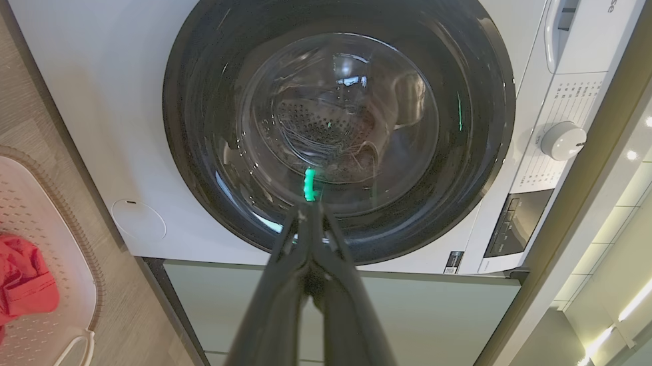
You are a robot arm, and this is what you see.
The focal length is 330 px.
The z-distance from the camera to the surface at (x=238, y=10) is 36 centimetres.
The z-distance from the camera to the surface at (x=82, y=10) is 40 centimetres.
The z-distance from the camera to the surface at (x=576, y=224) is 52 centimetres.
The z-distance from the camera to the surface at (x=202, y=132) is 46 centimetres.
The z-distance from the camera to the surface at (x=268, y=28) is 39 centimetres.
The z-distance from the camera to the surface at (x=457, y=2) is 33 centimetres.
